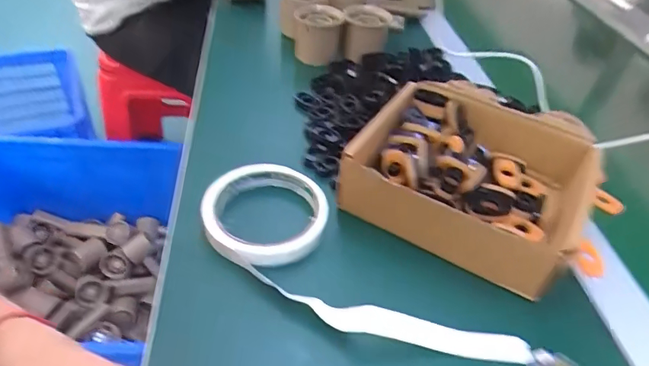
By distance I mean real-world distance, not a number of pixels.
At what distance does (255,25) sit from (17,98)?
0.958m

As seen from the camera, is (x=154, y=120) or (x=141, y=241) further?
(x=154, y=120)

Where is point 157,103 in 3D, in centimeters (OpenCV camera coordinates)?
(-47.6, -22.7, 129.8)

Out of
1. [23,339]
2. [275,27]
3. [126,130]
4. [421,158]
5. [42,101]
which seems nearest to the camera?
[23,339]

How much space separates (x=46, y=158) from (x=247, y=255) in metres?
0.833

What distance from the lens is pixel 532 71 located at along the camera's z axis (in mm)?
477

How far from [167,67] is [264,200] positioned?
0.653m

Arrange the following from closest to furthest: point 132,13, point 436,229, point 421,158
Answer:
point 436,229
point 421,158
point 132,13

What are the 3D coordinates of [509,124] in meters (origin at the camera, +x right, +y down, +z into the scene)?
(0.162, -0.051, 0.400)

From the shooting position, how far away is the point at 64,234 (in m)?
0.992

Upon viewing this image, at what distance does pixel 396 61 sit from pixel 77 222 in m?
0.835

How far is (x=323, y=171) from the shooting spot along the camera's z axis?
1.304 feet

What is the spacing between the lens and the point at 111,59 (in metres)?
0.954

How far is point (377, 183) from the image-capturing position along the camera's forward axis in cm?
33.1

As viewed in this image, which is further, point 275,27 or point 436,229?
point 275,27

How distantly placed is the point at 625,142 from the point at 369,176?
0.301 metres

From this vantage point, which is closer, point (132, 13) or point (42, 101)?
point (132, 13)

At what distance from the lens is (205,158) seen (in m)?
1.023

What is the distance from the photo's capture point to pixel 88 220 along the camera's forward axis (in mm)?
1023

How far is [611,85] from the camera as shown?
46.31 inches

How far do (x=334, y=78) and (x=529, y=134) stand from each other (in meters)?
0.212

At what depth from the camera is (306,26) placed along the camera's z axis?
497 mm

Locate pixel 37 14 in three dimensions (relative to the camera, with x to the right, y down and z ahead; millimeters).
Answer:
(-639, -376, 1016)
